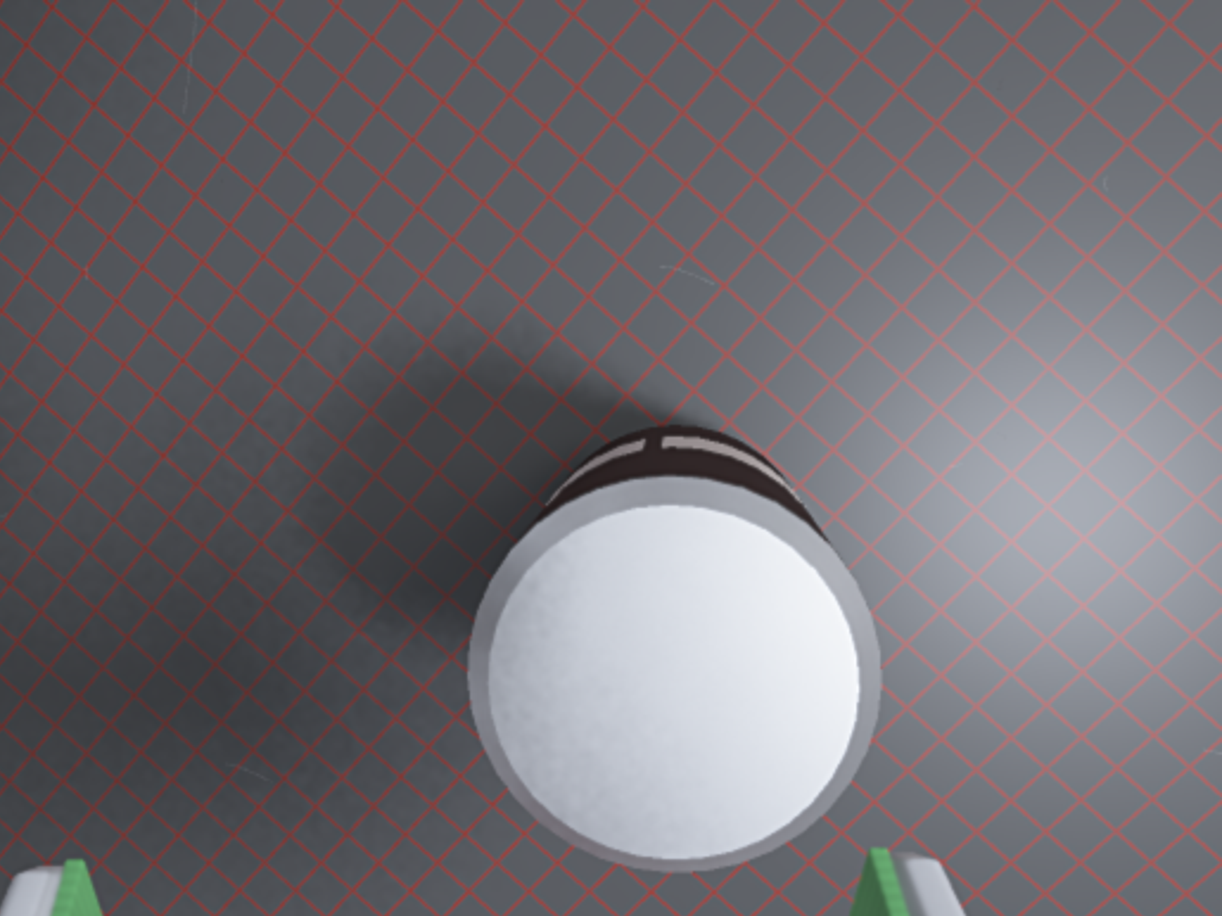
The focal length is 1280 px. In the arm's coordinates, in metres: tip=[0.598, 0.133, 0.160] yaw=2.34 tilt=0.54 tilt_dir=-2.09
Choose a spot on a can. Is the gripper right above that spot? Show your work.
Can: pixel (675, 658)
Going straight down, the gripper lands at: (573, 626)
Gap right in the picture ≈ 0.016 m
Gap up in the picture ≈ -0.005 m
Picture right, in the arm's axes = (cos(yaw), sin(yaw)) = (cos(2.34), sin(2.34)) = (-0.696, 0.718)
Picture up, in the arm's axes = (-sin(yaw), cos(yaw)) = (-0.718, -0.696)
Move = gap right × picture right + gap up × picture up = 0.016 × (-0.696, 0.718) + (-0.005) × (-0.718, -0.696) = (-0.008, 0.015) m
Target = tip + move = (0.598, 0.133) + (-0.008, 0.015) = (0.590, 0.148) m
Length of the move = √((-0.008)² + 0.015²) = 0.017 m
Lined up (within 0.02 m)? 0.017 < 0.02, so yes
